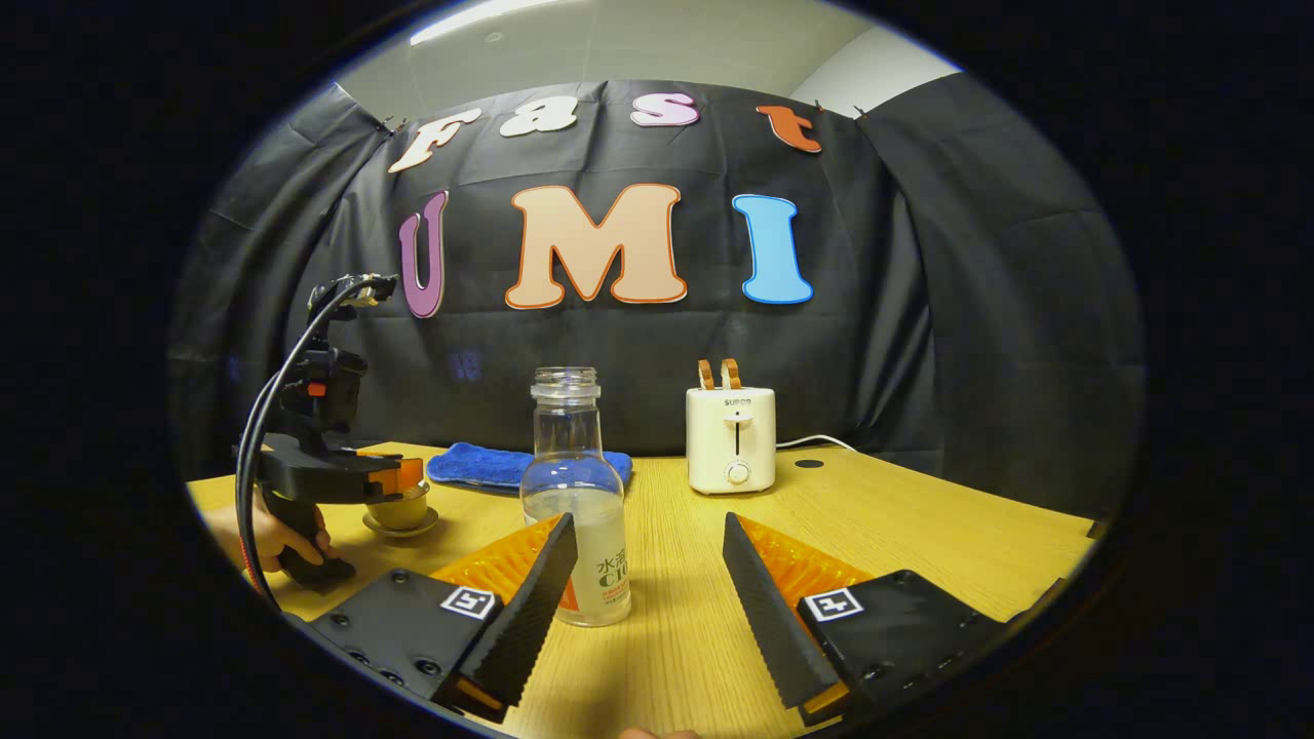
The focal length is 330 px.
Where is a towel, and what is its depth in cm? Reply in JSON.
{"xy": [476, 468], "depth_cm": 44.9}
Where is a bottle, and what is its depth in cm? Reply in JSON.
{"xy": [572, 483], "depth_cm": 16.4}
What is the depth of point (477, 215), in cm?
60.2
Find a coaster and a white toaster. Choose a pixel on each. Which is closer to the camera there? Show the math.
Coaster: pixel (431, 514), depth ≈ 28.5 cm
White toaster: pixel (727, 412), depth ≈ 43.5 cm
Compare the depths: 28.5 < 43.5
Answer: coaster
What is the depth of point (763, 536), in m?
0.120
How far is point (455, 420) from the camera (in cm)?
65.2
